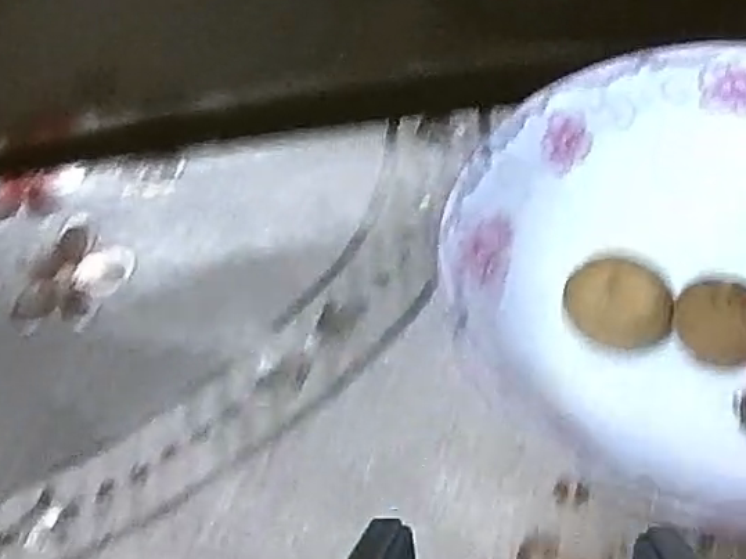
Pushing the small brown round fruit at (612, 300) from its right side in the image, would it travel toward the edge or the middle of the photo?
The middle
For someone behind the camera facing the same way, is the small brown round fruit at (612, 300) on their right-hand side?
Yes
